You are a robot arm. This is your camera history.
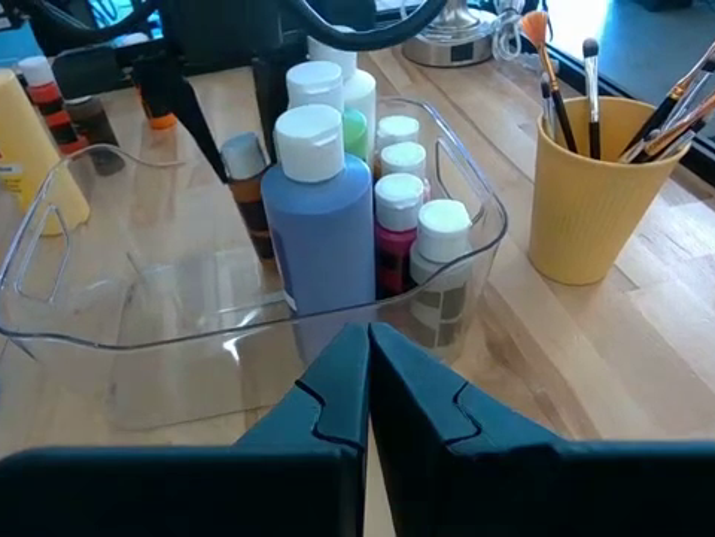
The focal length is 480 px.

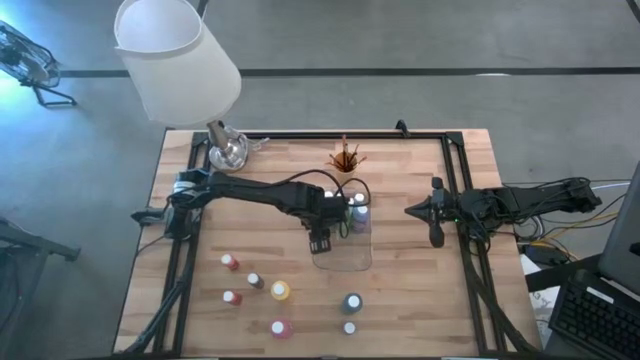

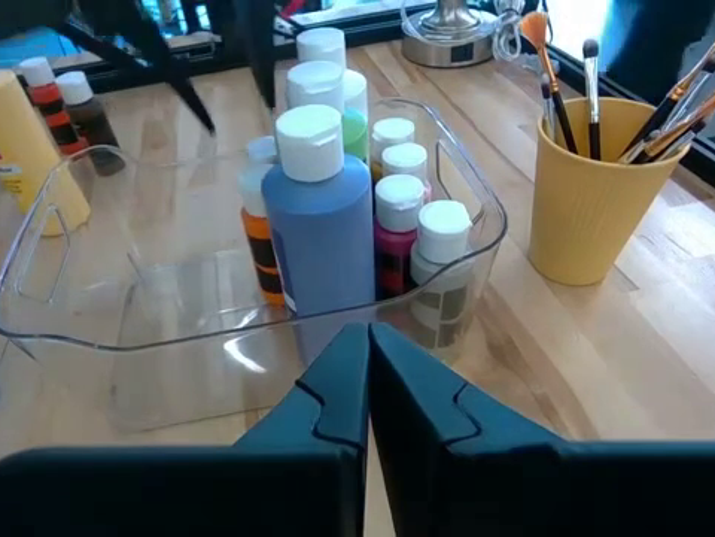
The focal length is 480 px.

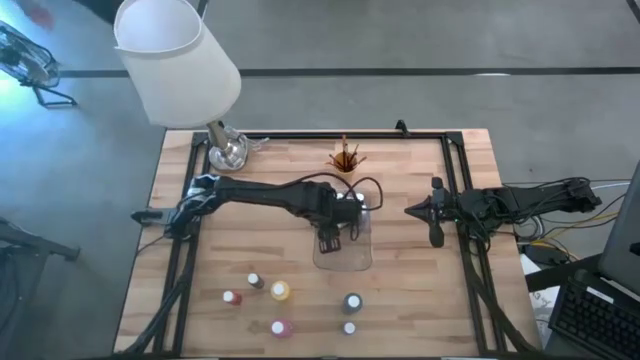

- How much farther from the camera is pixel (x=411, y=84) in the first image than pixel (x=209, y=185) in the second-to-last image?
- 12.7 cm
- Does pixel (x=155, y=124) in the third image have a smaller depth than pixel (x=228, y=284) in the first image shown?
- No
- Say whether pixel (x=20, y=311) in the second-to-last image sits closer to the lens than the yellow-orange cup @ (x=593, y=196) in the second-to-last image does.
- Yes
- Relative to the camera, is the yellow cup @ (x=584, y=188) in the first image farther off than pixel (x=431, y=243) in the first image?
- Yes
